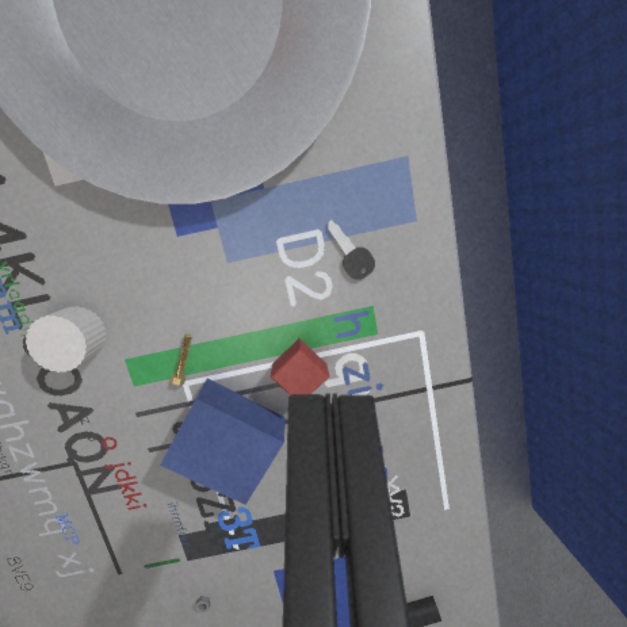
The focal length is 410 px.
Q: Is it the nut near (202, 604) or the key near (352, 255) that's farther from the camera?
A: The nut is the farther one.
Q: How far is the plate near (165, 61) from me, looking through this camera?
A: 8.9in from the camera.
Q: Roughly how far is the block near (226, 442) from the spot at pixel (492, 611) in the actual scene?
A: Roughly 10.4in in a straight line.
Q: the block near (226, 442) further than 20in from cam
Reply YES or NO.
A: NO.
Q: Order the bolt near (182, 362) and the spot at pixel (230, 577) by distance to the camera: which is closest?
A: Closer: the bolt near (182, 362)
